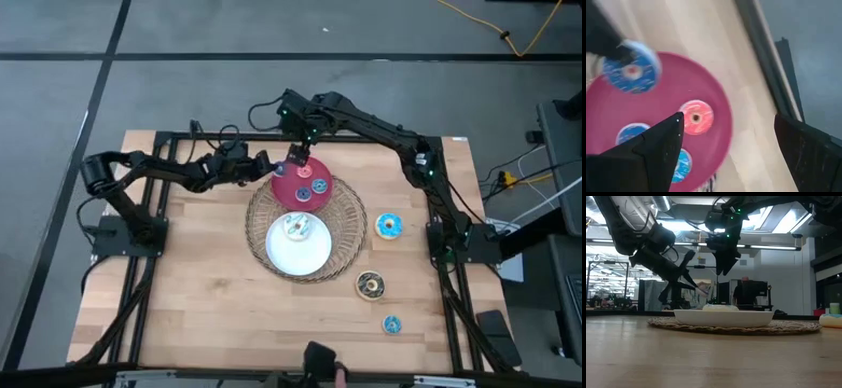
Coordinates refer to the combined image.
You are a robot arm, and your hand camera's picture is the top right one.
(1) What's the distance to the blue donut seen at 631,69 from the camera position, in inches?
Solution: 6.5 inches
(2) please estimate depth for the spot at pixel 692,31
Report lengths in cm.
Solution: 26.0 centimeters
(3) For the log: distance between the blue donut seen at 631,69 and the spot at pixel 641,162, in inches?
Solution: 5.0 inches
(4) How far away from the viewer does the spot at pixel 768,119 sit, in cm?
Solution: 28.6 centimeters
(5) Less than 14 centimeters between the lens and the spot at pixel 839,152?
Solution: yes
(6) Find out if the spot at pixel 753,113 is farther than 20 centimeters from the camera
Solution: yes
